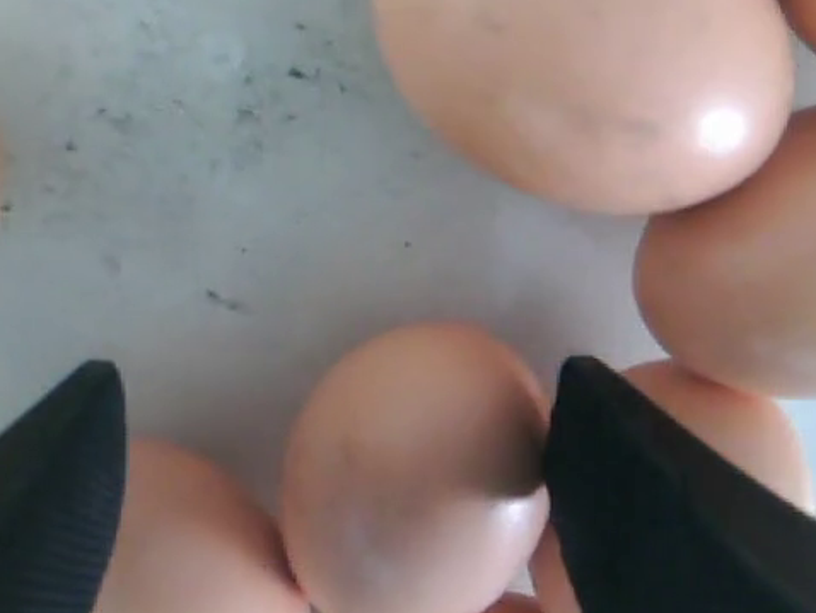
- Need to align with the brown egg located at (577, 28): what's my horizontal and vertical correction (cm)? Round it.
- Right 3 cm / up 6 cm.
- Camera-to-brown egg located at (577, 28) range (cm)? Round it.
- Roughly 10 cm.
